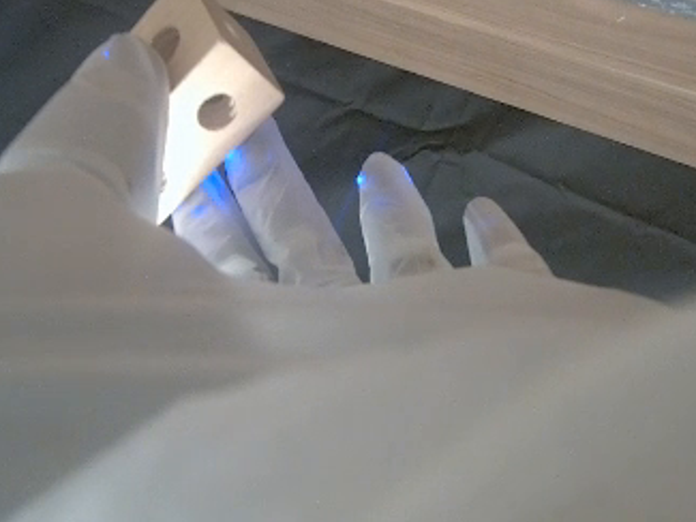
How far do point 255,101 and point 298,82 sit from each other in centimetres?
45.0

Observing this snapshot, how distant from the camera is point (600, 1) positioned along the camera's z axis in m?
0.253

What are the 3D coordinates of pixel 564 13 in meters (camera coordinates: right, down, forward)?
(0.123, -0.131, 0.279)

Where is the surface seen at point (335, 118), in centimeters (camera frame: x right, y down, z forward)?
(-1.6, -14.9, 54.1)

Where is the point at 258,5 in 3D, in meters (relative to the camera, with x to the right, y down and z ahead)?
(-0.096, -0.247, 0.494)

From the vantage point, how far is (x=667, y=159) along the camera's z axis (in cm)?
46.4

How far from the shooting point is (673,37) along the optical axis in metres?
0.259

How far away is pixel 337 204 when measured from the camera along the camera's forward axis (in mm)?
548

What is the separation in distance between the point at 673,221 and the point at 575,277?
3.87 inches

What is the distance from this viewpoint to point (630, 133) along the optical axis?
1.425 feet

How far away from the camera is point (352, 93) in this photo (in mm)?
533

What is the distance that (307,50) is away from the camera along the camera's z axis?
1.777ft

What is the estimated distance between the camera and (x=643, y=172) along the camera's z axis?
47.2cm

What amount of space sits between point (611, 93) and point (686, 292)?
0.753 ft

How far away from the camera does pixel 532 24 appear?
0.305 metres
